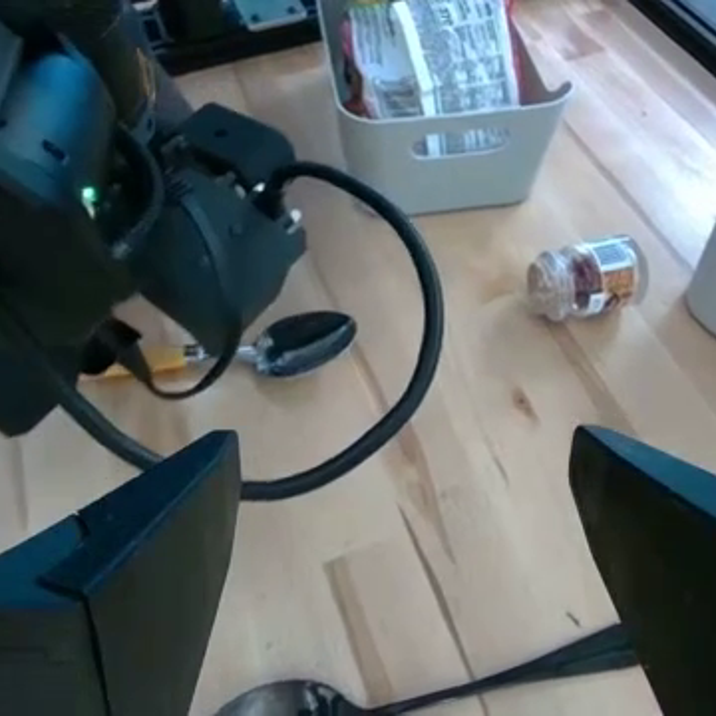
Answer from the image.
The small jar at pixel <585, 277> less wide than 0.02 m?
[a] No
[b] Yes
a
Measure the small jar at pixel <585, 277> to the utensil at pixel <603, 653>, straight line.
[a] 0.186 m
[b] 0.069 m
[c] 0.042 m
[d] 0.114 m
a
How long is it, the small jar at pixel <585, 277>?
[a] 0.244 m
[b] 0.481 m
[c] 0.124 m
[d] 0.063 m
d
